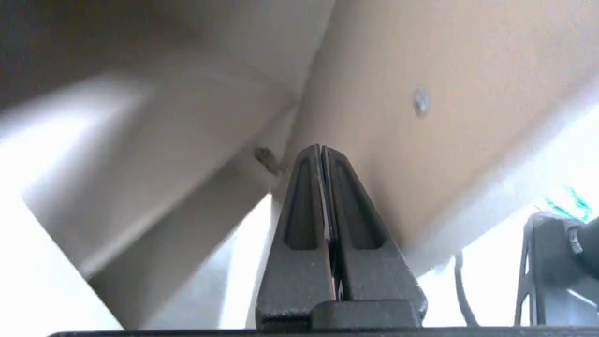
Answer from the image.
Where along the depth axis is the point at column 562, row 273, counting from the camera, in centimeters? It's about 36.2 cm away.
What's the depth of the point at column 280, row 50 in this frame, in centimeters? It's 49.4 cm away.
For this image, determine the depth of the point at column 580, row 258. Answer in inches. Roughly 14.1 in.
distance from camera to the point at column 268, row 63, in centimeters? Around 52.5 cm.
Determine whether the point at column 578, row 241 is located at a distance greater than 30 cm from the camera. yes
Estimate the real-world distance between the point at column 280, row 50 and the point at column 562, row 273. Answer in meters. Estimated: 0.489 m.
